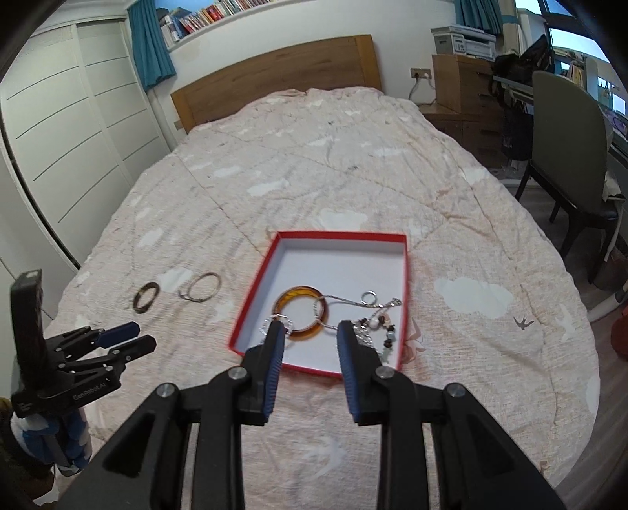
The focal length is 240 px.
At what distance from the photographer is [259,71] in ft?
4.197

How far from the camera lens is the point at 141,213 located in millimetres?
752

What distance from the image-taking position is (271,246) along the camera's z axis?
37.7cm

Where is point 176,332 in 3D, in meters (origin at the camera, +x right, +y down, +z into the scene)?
(-0.221, 0.112, 0.343)

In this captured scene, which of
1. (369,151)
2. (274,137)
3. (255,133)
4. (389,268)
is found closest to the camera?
(389,268)

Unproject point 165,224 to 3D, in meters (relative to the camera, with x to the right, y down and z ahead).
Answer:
(-0.427, -0.115, 0.608)

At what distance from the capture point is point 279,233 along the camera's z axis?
1.280 feet

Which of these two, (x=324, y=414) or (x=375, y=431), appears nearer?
(x=375, y=431)

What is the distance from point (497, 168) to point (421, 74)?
90.8cm

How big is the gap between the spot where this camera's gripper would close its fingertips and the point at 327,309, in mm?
193

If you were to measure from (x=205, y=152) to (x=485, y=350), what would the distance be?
4.204 ft

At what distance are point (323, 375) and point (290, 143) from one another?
82.3cm

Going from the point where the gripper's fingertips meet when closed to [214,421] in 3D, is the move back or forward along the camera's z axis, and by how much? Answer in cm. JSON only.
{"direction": "back", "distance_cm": 7.6}

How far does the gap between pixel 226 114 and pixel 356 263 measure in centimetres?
177.4

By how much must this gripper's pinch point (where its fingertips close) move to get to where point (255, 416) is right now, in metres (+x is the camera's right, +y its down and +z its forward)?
(-0.018, 0.011, -0.066)

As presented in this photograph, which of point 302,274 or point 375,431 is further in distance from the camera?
point 302,274

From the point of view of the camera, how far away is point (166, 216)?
650 mm

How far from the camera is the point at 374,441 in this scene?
19.1 cm

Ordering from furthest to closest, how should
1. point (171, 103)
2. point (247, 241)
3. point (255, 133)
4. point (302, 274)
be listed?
point (171, 103) > point (255, 133) > point (247, 241) > point (302, 274)

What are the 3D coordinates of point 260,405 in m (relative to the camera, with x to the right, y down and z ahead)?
(-0.016, 0.045, 0.065)

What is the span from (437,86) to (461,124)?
0.410m

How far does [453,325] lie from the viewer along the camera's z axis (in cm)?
24.9

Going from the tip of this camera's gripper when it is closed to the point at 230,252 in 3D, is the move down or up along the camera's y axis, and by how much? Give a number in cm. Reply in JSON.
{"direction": "up", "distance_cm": 5.8}

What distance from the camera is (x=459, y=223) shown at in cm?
36.2

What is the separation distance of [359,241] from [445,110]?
1578 mm

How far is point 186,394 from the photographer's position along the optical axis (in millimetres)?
67

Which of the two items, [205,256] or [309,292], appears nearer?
[309,292]
